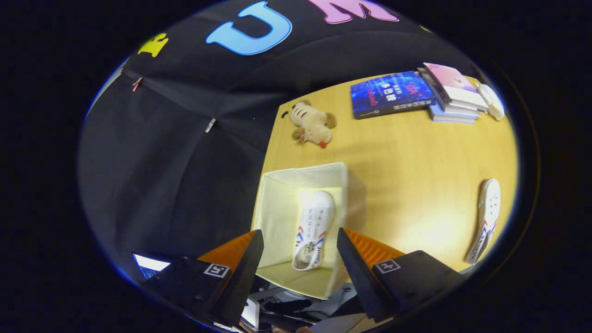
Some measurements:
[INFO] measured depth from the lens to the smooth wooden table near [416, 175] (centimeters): 28.4
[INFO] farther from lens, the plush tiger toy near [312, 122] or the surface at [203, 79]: surface at [203, 79]
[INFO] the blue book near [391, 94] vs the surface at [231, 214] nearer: blue book near [391, 94]
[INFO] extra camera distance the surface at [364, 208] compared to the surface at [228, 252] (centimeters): 23.9
